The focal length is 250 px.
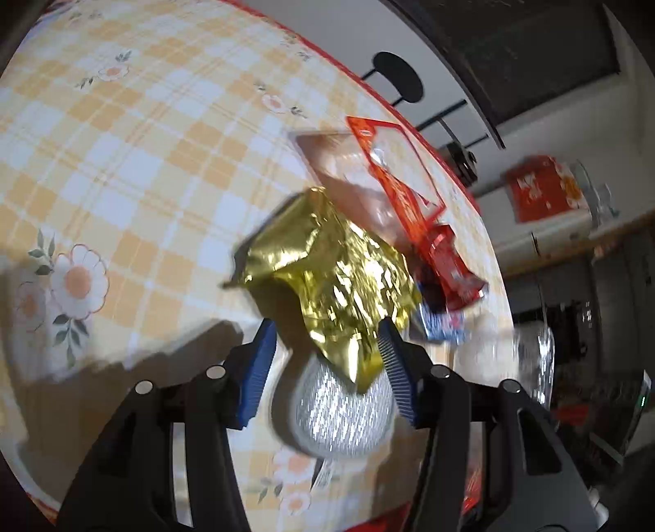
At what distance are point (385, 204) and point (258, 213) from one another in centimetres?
16.0

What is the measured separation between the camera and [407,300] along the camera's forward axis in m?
0.177

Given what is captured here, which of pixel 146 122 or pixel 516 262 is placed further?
pixel 516 262

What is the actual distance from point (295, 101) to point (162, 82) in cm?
14.4

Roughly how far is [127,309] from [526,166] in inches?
84.42

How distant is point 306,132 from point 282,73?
10.0cm

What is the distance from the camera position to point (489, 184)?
1702 mm

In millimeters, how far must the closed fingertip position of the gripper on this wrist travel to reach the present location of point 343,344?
23

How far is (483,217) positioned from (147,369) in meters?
2.013

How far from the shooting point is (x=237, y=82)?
7.31 inches

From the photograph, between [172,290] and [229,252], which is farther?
[229,252]

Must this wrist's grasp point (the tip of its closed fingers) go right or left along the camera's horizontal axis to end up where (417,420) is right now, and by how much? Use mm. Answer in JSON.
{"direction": "right", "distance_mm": 29}

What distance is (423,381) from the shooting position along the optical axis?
0.073m

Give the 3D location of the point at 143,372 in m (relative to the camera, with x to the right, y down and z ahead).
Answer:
(-0.093, 0.055, 0.093)

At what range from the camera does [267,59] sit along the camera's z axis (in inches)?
8.92

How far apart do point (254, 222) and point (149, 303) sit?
8.6cm

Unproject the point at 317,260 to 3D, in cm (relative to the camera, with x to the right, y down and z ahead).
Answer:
(-0.6, -0.2, 15.0)

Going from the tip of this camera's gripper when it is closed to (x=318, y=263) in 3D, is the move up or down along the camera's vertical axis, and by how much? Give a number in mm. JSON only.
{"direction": "up", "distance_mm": 34}

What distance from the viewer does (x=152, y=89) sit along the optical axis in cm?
12.7

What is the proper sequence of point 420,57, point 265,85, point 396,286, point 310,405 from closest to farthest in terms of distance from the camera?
point 310,405 → point 396,286 → point 265,85 → point 420,57

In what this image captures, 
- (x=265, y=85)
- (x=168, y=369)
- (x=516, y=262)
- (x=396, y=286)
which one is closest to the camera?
(x=168, y=369)

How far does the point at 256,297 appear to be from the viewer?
0.149 meters

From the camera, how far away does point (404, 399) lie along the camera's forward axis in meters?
0.077

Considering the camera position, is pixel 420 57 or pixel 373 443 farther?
pixel 420 57

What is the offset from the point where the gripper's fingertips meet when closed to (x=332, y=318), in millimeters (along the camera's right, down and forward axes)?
(3, -2, 15)

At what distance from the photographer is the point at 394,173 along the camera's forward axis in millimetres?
322

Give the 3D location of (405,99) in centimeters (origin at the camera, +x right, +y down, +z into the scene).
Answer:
(29.8, -62.4, 78.4)
